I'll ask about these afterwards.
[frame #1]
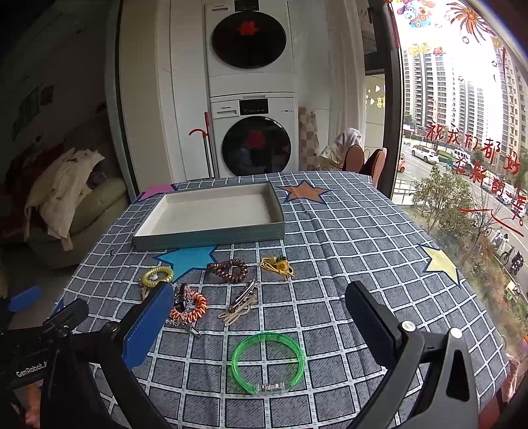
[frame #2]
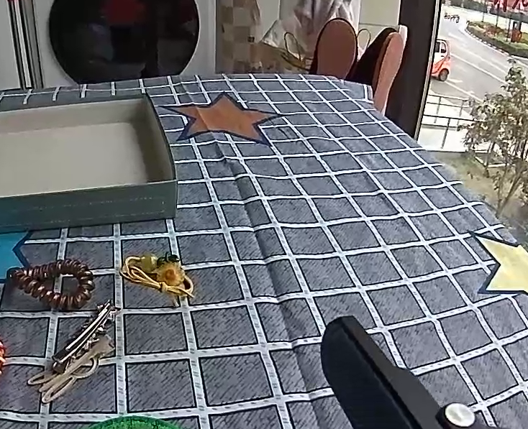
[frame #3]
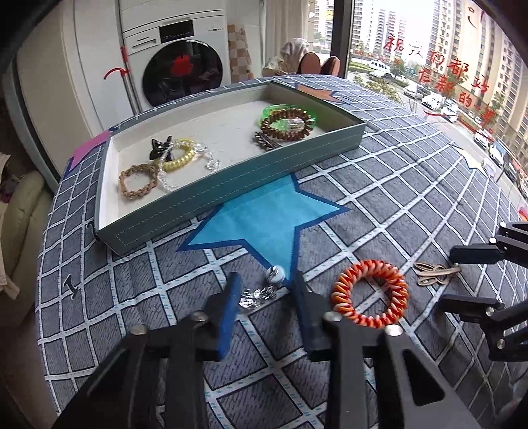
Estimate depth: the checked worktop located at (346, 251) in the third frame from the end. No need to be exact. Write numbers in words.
thirty-three centimetres
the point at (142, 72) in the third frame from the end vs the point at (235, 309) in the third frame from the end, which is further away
the point at (142, 72) in the third frame from the end
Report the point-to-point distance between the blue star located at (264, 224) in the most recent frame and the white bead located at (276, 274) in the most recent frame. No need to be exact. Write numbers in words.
five centimetres
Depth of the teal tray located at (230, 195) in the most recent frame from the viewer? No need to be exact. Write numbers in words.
nineteen centimetres
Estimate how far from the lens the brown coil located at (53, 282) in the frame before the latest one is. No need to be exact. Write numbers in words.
twenty-nine centimetres
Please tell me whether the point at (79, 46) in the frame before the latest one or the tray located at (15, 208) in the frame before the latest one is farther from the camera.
the point at (79, 46) in the frame before the latest one
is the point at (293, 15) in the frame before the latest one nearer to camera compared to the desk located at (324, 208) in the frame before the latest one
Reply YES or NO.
NO
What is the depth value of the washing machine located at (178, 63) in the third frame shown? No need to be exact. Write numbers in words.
seventy-six centimetres
